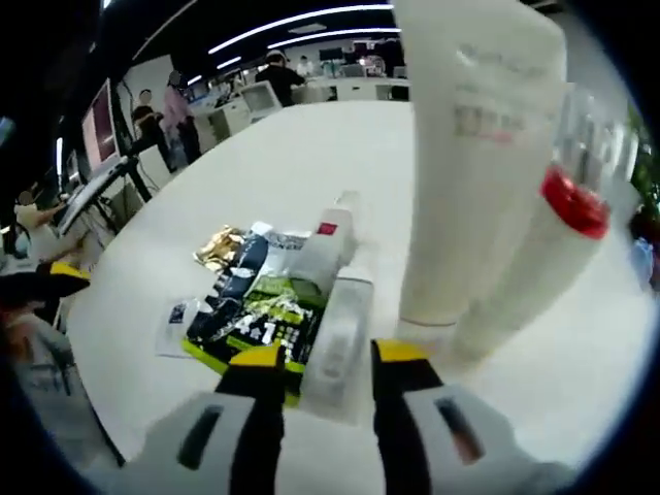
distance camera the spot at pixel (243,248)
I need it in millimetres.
218mm

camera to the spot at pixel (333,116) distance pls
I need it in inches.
23.4in

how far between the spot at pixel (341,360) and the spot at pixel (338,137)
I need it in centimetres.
43.9cm

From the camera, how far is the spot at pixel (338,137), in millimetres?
429mm

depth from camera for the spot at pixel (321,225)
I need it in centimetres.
18.5cm

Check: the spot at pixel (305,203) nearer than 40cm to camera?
yes

